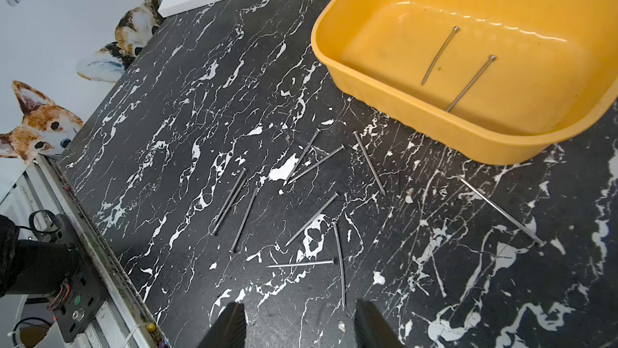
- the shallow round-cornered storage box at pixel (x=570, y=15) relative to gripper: 0.235m to the right, 0.098m up, 0.196m forward
